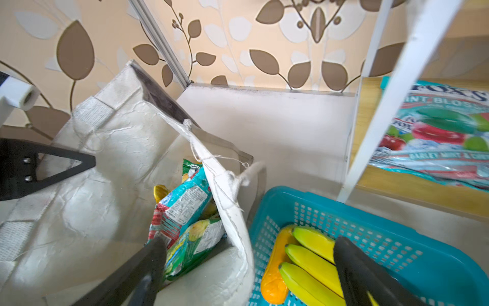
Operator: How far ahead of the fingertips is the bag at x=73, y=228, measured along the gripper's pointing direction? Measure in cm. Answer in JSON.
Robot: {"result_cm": 10.9}
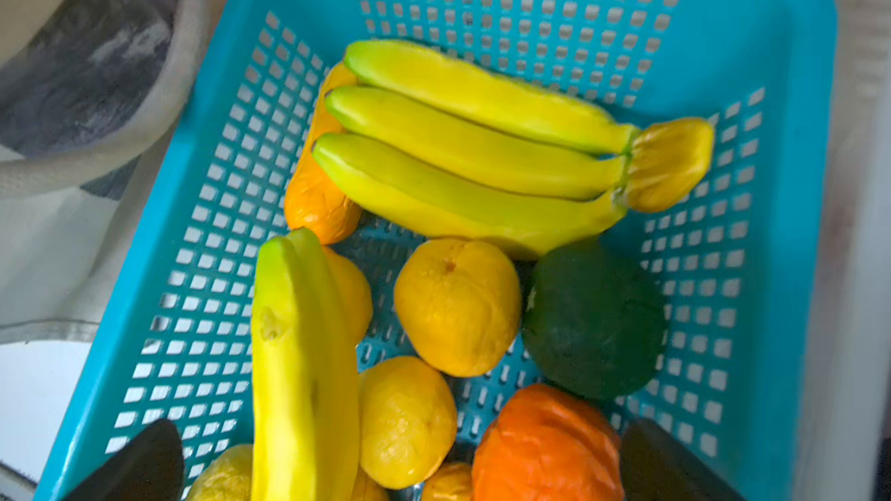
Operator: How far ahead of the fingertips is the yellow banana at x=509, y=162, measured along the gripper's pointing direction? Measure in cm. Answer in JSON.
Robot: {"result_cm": 16.4}
